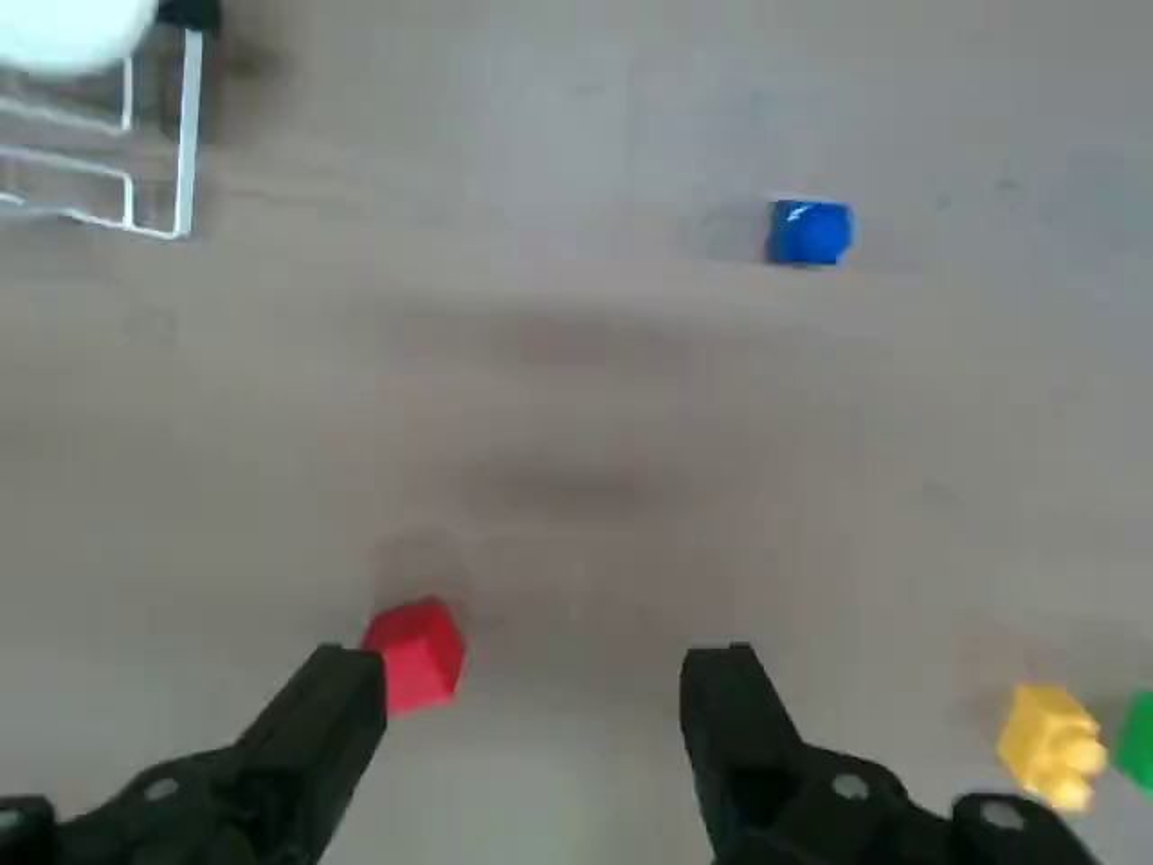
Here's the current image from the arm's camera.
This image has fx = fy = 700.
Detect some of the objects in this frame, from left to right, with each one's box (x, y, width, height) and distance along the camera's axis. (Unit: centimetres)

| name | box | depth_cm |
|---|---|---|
| white wire rack | [0, 29, 204, 211] | 37.7 |
| red block | [360, 598, 105, 117] | 42.2 |
| blue block | [766, 200, 86, 65] | 35.5 |
| yellow block | [998, 685, 108, 126] | 46.1 |

